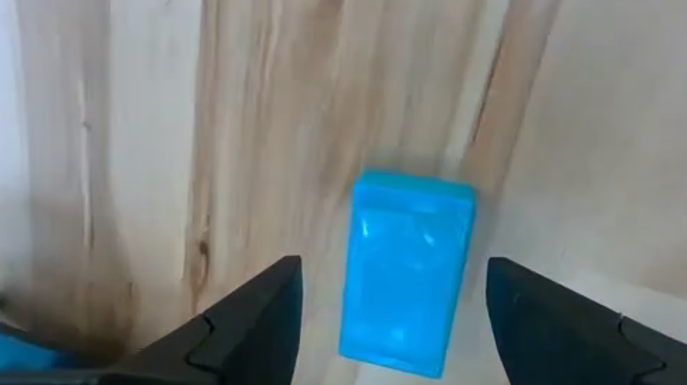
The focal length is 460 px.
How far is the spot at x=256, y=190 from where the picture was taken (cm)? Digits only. 16.2
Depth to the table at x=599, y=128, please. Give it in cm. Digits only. 13.1
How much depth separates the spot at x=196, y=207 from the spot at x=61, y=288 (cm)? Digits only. 3.0
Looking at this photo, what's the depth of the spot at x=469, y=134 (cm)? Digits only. 14.0
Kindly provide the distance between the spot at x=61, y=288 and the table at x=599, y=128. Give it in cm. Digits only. 21.9
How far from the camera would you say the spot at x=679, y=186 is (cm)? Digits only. 13.1
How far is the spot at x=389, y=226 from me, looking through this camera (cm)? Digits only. 14.1
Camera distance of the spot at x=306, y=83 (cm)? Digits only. 14.6
